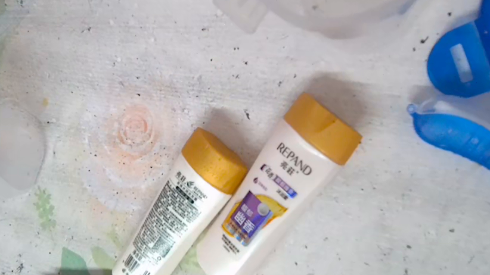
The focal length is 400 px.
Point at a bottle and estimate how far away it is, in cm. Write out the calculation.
Location: (206, 175)
Endpoints: (154, 203), (198, 236)
Apparent size = sqrt((198 - 154)^2 + (236 - 203)^2) = 55 px
Physical size ≈ 3.5 cm
Depth = focal length * physical size / apparent size = 400 * 3.5 / 55 = 25.5 cm
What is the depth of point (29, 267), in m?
0.357
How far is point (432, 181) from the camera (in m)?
0.220
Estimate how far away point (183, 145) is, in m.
0.283
